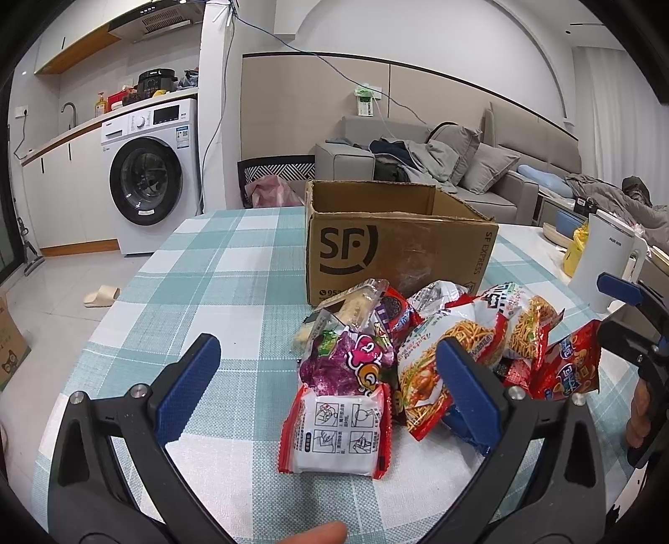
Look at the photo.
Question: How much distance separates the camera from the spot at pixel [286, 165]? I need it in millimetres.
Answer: 2019 mm.

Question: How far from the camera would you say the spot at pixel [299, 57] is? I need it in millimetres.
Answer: 1580 mm.

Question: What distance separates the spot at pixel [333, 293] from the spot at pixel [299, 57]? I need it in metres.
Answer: 2.122 m.

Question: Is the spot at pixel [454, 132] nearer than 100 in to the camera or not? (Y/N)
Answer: Y.

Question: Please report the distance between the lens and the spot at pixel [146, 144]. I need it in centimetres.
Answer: 117.8 cm.

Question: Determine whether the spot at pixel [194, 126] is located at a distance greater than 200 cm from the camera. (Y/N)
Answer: N.

